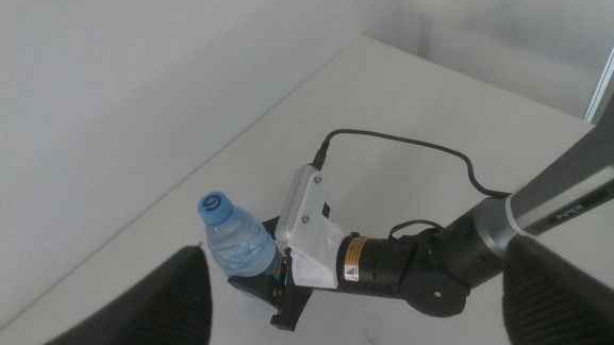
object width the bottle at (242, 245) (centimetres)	5.7
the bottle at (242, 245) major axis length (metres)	0.099
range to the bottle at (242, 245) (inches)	19.1
